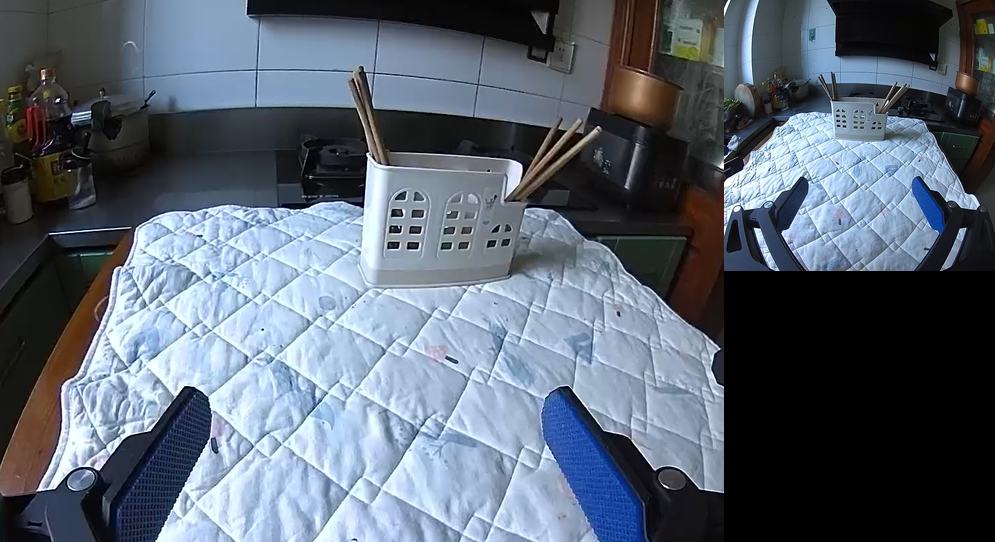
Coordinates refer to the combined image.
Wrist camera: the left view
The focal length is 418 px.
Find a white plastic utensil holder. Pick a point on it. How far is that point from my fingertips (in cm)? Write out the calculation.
Where the fingertips would meet: at (375, 382), depth ≈ 13.1 cm
White plastic utensil holder: at (442, 222), depth ≈ 45.4 cm
Forward = object depth − fingertip depth = 45.4 − 13.1 = 32.3 cm
Right of the fingertips ≈ 7.4 cm
Down from the fingertips ≈ -9.1 cm
Distance = √(forward² + right² + down²) = √(32.3² + 7.4² + (-9.1)²) = 34.4 cm
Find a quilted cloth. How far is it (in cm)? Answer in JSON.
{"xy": [372, 411], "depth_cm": 31.5}
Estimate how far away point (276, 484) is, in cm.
24.8
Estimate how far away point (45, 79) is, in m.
0.580
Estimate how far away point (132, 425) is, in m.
0.271
